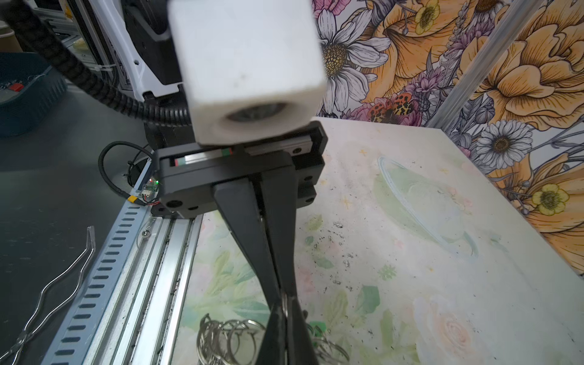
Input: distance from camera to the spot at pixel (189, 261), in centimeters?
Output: About 30.4 centimeters.
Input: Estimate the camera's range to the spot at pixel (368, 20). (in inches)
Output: Roughly 21.1 inches from the viewpoint.
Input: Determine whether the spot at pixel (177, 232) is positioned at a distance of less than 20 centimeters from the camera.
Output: Nope
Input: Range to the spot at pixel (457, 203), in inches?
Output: 18.4 inches.
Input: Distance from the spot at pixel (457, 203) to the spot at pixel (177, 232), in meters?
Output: My estimate is 0.587 meters.
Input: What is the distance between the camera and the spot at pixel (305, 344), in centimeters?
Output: It's about 6.6 centimeters away.
